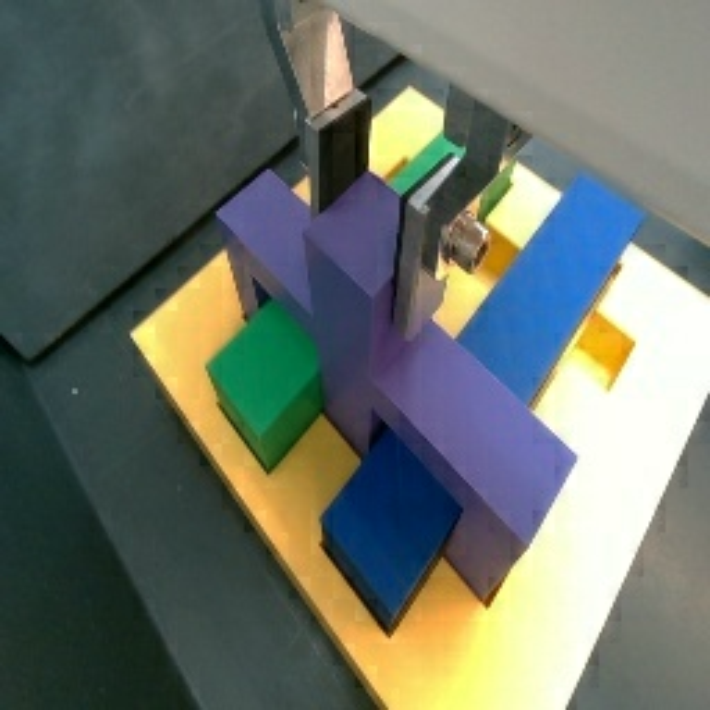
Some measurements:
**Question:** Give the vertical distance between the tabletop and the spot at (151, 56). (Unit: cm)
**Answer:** 7.4 cm.

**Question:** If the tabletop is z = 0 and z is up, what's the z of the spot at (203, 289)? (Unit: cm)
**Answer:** 5.3 cm.

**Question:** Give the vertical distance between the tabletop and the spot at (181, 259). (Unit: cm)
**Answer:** 0.0 cm.

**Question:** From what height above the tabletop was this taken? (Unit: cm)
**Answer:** 23.9 cm.

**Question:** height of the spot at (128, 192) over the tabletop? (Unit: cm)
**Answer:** 3.4 cm.

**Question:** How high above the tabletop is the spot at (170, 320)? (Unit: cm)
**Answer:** 5.3 cm.

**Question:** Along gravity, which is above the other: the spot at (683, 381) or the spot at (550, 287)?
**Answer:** The spot at (550, 287).

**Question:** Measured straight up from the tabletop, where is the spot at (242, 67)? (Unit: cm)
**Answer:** 5.1 cm.

